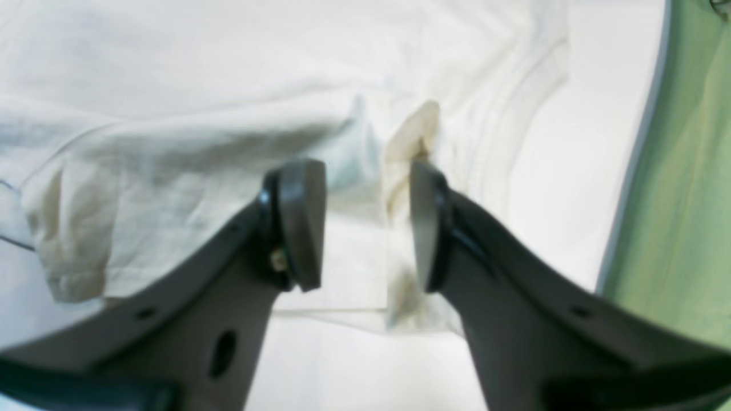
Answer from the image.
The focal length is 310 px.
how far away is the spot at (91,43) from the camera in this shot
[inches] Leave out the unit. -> 7
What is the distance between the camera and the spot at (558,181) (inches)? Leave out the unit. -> 8
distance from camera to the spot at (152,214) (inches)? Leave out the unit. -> 6
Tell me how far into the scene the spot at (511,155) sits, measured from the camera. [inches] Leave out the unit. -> 8
